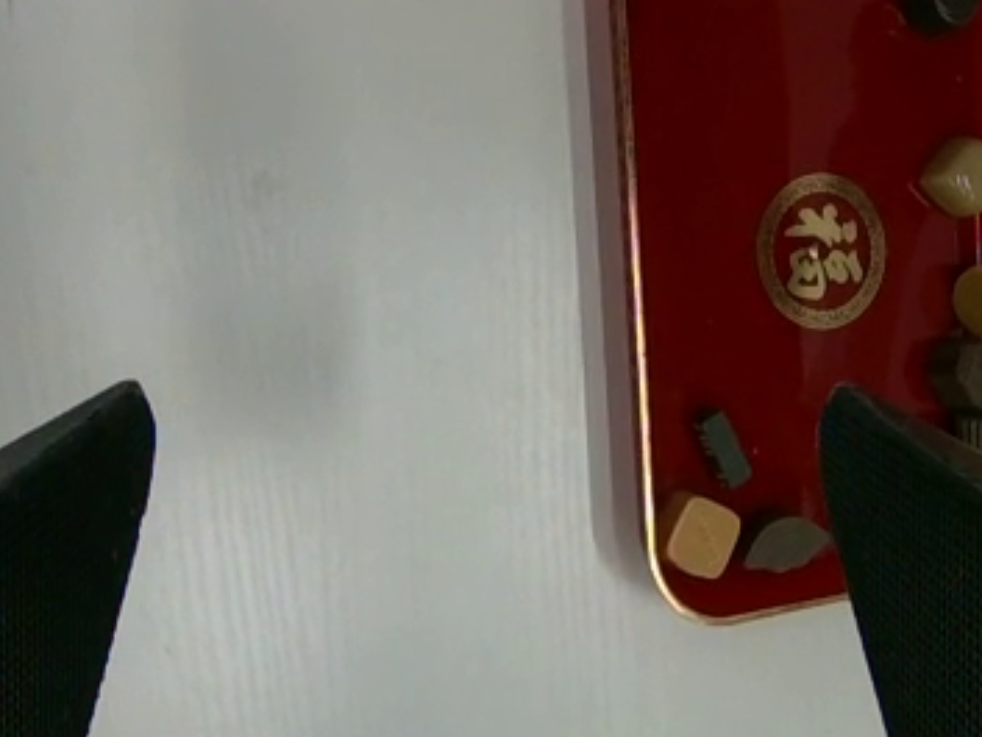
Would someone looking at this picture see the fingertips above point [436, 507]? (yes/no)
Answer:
Yes.
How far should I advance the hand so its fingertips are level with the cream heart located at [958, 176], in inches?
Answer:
About 7.9 inches along the axis.
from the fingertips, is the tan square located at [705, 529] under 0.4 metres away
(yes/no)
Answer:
yes
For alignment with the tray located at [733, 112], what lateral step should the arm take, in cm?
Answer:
Looks like 8.2 centimetres to the right.
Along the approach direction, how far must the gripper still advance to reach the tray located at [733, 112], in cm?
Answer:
Close to 20.2 centimetres.
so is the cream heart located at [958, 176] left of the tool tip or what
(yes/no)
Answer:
no
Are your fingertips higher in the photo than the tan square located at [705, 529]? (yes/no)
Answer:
Yes.
